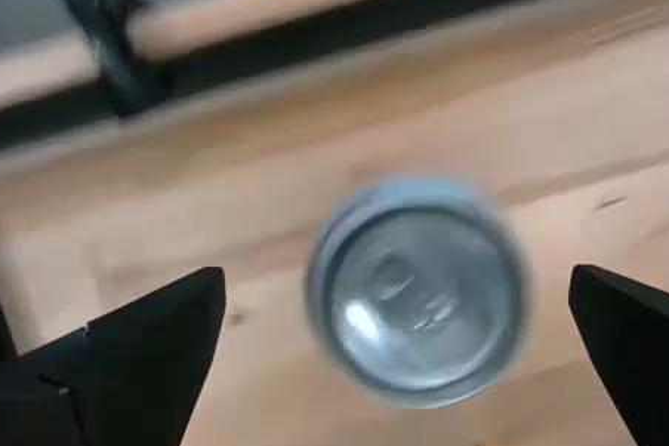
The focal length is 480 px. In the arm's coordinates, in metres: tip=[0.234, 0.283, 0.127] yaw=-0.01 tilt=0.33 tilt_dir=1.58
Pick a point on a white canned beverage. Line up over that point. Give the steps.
White canned beverage: pixel (416, 282)
Where the gripper would land: (398, 279)
Offset right in the picture ≈ 0.005 m
Offset up in the picture ≈ -0.001 m
Picture right, in the arm's axes = (cos(yaw), sin(yaw)) = (cos(-0.01), sin(-0.01)) = (1.000, -0.010)
Picture up, in the arm's axes = (-sin(yaw), cos(yaw)) = (0.010, 1.000)
Move = offset right * picture right + offset up * picture up = 0.005 * (1.000, -0.010) + (-0.001) * (0.010, 1.000) = (0.005, -0.001) m
Goal = tip + move = (0.234, 0.283) + (0.005, -0.001) = (0.239, 0.282) m
Length of the move = sqrt(0.005^2 + (-0.001)^2) = 0.005 m
Lined up to begin with (within 0.02 m)? 0.005 < 0.02, so yes
